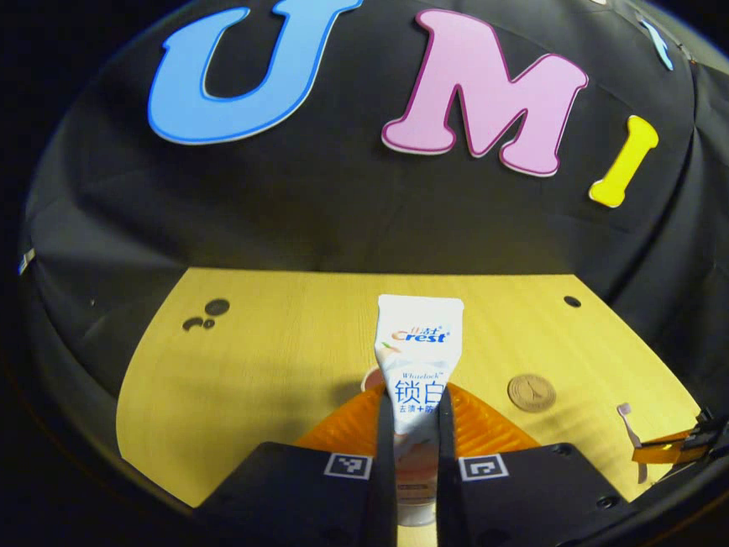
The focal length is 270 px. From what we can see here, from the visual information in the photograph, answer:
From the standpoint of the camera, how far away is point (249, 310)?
0.476 m

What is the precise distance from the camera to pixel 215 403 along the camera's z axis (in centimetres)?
30.2

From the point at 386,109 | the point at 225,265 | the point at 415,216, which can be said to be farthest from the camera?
the point at 225,265

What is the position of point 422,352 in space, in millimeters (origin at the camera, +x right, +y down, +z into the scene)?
(28, 45, 126)

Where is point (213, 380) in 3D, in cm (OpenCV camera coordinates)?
(-24.0, 17.9, 33.6)

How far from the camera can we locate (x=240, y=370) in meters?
0.361

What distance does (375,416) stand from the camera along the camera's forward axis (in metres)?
0.105

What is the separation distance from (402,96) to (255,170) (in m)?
0.260

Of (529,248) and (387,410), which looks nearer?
(387,410)

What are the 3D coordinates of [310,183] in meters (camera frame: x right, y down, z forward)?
(-0.094, -0.164, 0.415)

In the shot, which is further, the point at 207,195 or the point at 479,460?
the point at 207,195

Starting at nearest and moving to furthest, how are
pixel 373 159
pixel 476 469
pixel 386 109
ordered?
pixel 476 469 → pixel 386 109 → pixel 373 159

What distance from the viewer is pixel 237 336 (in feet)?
1.370

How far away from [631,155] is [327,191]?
2.327 ft

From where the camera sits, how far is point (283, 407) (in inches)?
12.55

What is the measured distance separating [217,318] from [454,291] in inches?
19.33

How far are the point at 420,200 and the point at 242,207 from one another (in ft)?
1.049

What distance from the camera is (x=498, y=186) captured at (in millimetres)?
429

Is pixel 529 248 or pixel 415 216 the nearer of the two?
pixel 415 216

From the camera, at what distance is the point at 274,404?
1.050 feet

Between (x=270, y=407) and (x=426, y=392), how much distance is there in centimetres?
29.3

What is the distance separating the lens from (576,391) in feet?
1.053

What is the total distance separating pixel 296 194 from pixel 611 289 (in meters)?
1.043
